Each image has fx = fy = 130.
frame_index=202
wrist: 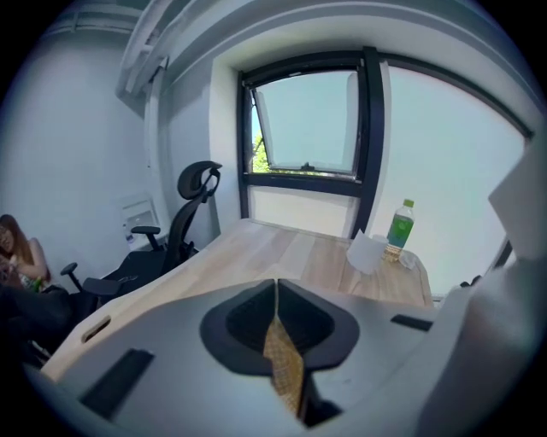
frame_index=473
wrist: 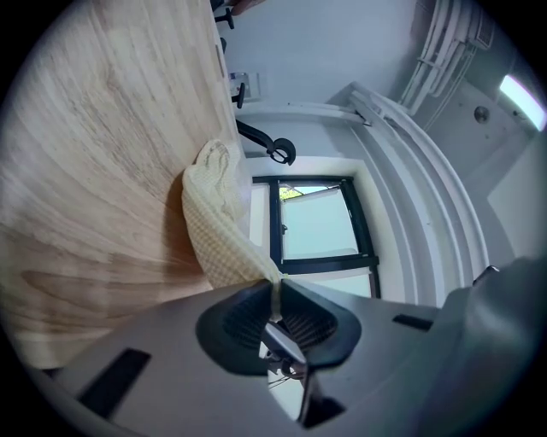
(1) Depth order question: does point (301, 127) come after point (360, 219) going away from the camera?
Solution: Yes.
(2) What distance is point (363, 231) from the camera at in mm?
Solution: Maybe 1066 millimeters.
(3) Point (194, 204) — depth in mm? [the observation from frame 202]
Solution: It's roughly 416 millimeters from the lens.
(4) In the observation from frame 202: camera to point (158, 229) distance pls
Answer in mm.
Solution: The depth is 746 millimeters.
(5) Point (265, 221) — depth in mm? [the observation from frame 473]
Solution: I'd say 1147 millimeters.
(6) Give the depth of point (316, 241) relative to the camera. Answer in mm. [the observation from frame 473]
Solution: The depth is 1256 millimeters.
